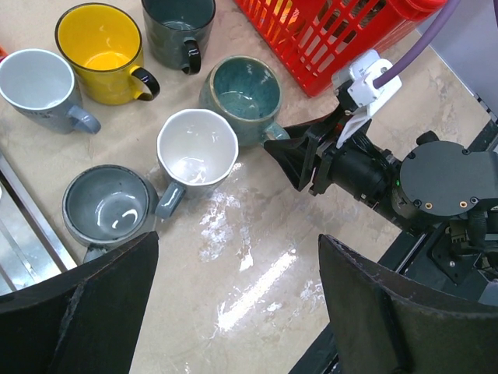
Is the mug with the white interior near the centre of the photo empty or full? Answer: It is empty.
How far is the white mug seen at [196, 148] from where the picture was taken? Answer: 34.2 cm
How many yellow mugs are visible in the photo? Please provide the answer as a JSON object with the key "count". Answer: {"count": 1}
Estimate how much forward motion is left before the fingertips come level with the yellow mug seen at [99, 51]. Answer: 31.4 cm
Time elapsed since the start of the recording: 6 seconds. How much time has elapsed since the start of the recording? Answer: 6 seconds
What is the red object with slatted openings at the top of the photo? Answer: It is a plastic basket.
